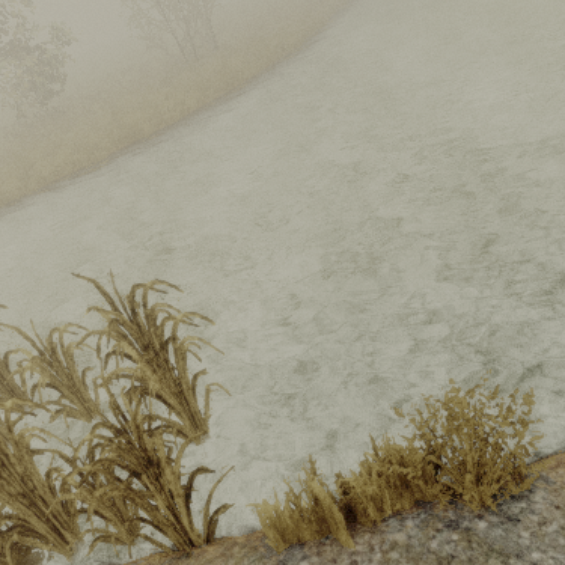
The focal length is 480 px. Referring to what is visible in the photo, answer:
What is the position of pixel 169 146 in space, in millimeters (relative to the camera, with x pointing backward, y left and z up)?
(-13806, 3141, 3571)

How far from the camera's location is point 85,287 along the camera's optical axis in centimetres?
813

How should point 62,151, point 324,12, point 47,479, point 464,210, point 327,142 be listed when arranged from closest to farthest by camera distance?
1. point 47,479
2. point 464,210
3. point 327,142
4. point 62,151
5. point 324,12

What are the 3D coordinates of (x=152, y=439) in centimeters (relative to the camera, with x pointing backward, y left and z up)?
(-325, 93, -112)

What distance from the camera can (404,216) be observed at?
724 cm

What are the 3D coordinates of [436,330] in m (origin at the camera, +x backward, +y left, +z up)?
(-5.03, -1.57, -0.53)

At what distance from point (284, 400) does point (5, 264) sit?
8.02 meters

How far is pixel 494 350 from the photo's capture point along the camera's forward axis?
4.60 m

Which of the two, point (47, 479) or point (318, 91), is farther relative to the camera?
point (318, 91)

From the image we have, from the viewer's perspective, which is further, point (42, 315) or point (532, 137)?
point (532, 137)

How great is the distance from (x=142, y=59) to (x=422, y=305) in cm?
3006

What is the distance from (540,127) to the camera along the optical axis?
337 inches

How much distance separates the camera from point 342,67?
15.9 meters

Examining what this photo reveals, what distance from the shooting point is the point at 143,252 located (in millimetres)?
8655

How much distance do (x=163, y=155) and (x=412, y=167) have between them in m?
7.22

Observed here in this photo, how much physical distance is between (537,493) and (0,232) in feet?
41.2

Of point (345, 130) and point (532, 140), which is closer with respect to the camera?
point (532, 140)

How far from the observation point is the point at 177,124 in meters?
15.6

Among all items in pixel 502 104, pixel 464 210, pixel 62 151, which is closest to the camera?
pixel 464 210

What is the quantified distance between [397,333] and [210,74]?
1643 centimetres

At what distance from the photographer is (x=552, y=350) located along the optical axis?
443 centimetres

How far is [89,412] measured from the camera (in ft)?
15.9

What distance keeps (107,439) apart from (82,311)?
481 centimetres
